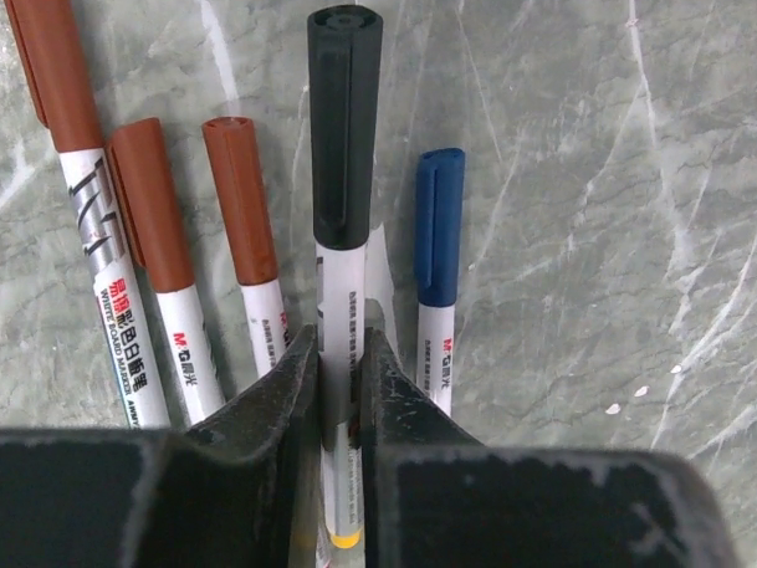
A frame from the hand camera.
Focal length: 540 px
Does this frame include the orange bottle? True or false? false
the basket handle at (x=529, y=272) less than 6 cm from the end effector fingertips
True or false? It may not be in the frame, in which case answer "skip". skip
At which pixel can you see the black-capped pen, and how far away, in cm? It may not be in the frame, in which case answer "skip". (x=346, y=119), 9 cm
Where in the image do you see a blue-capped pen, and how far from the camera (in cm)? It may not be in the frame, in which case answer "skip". (x=439, y=220), 14 cm
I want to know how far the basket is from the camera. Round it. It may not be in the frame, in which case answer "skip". skip
